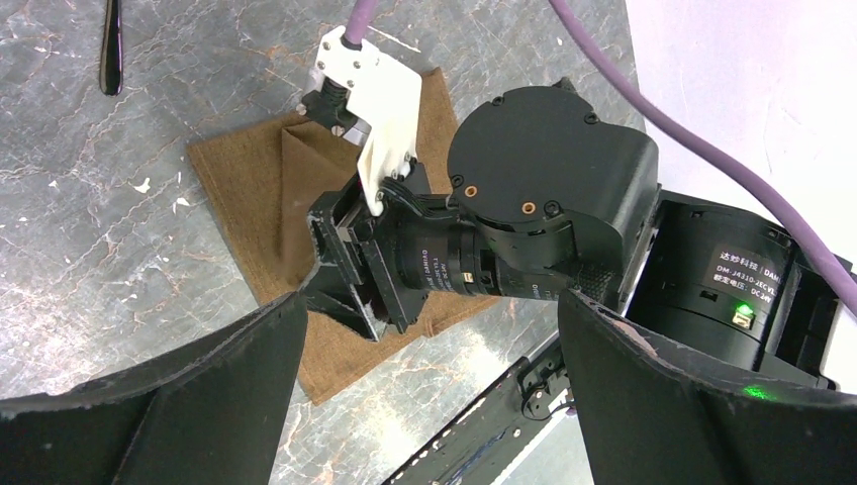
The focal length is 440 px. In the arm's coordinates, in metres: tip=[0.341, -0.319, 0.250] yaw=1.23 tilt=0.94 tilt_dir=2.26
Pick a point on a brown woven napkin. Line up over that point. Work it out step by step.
Brown woven napkin: pixel (269, 166)
Where the gripper would land: (258, 240)
Offset right in the image ~ 0.011 m
Offset up in the image ~ 0.057 m
Image right, in the arm's axes = (cos(yaw), sin(yaw)) = (cos(1.23), sin(1.23)) = (0.334, 0.942)
Image up, in the arm's axes = (-sin(yaw), cos(yaw)) = (-0.942, 0.334)
Move = offset right * image right + offset up * image up = 0.011 * (0.334, 0.942) + 0.057 * (-0.942, 0.334) = (-0.050, 0.029) m
New position = tip + move = (0.341, -0.319) + (-0.050, 0.029) = (0.291, -0.290) m
Distance to move = sqrt((-0.050)**2 + 0.029**2) = 0.058 m
Lined up to begin with (within 0.02 m)? 0.058 >= 0.02, so no
